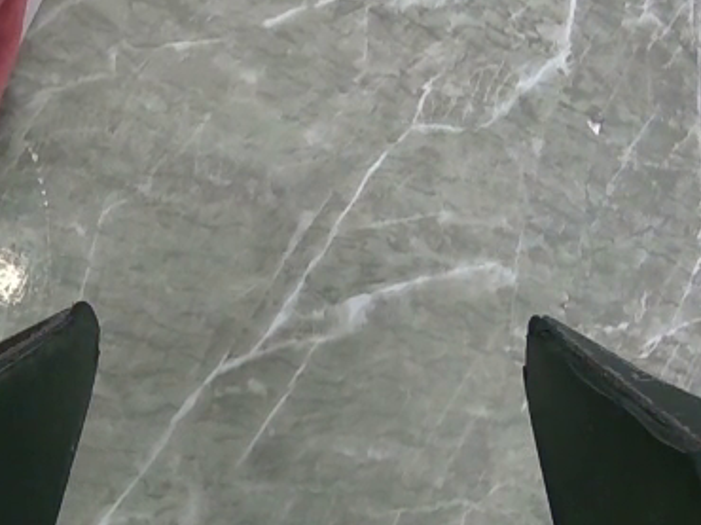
Of the surface at (629, 387) and the surface at (46, 241), the camera is farther from the surface at (46, 241).
Checking the surface at (319, 522) against the surface at (567, 484), the one with less depth is the surface at (567, 484).
In this photo, of the surface at (292, 237) and the surface at (611, 270), the more distant one is the surface at (611, 270).
The distance between the lens and the surface at (158, 383) is 0.276 metres.
